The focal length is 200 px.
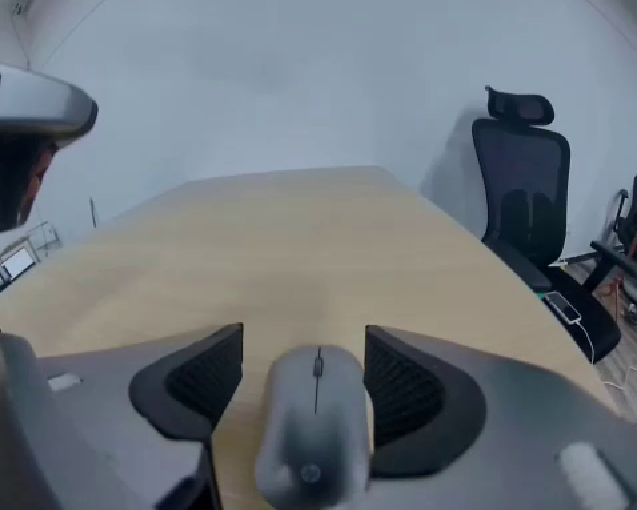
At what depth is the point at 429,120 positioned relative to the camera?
738 mm

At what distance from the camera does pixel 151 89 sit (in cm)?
63.7

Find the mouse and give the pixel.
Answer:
[313, 428]

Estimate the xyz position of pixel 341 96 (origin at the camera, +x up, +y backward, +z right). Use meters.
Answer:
(0.673, -0.708, 0.108)

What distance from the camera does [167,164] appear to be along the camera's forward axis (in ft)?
2.87

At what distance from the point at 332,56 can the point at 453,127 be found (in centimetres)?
64.0

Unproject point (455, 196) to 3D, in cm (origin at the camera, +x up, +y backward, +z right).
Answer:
(29.1, -92.7, 72.3)

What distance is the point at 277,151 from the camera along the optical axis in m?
0.85

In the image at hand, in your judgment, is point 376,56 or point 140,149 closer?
point 376,56

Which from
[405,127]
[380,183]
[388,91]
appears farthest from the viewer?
[405,127]

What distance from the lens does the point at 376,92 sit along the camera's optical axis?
0.69 m

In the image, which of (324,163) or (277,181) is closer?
(277,181)

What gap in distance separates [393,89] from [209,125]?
2.854 ft

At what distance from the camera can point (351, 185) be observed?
58.8cm

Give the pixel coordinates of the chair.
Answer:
(529, 203)

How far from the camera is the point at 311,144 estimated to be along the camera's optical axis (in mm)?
831

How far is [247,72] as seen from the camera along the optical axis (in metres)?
0.64

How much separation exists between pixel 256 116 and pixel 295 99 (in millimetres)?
193

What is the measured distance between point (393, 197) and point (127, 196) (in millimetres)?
1553
